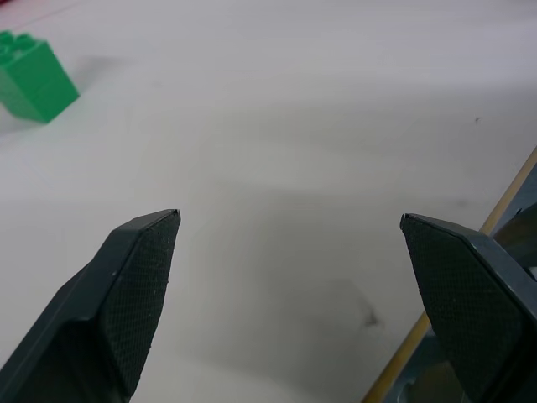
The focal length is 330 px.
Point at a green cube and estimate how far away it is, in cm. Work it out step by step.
Position in the image: (31, 79)
Edges: (39, 39), (39, 122)
Size in pixels = 122 - 39 = 83 px
Actual size ≈ 5.4 cm
Depth = focal length * actual size / size in pixels = 330 * 5.4 / 83 = 21.5 cm
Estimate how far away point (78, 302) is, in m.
0.058
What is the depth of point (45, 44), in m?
0.214
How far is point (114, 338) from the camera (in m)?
0.061
